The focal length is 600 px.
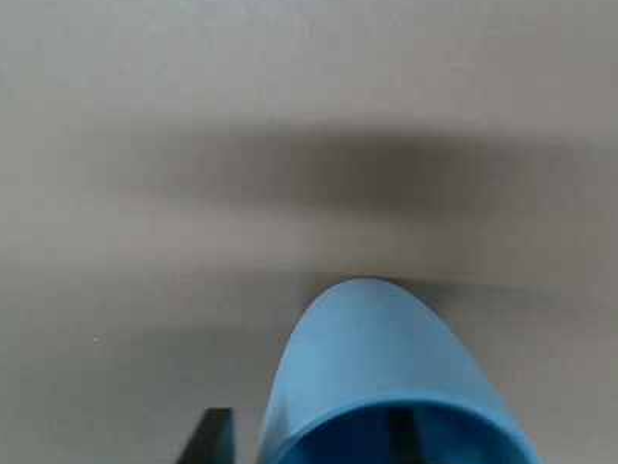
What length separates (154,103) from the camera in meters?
0.23

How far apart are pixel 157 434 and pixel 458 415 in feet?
0.47

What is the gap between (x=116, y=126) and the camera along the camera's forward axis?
233mm

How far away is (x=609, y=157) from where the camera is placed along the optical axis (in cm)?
23.7

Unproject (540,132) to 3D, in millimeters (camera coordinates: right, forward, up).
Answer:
(93, 233, 40)

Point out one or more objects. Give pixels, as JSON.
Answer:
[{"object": "blue cup", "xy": [371, 418]}]

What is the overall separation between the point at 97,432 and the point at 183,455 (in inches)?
6.54

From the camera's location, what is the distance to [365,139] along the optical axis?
23.5 centimetres

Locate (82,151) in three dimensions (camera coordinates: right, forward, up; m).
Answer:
(-0.088, 0.236, 0.032)

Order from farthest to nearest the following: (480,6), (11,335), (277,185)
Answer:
1. (11,335)
2. (277,185)
3. (480,6)

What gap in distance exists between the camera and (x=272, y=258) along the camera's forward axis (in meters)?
0.25

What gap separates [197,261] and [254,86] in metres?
0.08

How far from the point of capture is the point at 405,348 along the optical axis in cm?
17.0

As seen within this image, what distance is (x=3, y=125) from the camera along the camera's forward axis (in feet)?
0.76

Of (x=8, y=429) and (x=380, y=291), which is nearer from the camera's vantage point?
(x=380, y=291)

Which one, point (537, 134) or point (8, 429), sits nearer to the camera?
point (537, 134)

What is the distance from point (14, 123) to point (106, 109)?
1.41 inches

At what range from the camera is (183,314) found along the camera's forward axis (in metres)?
0.26
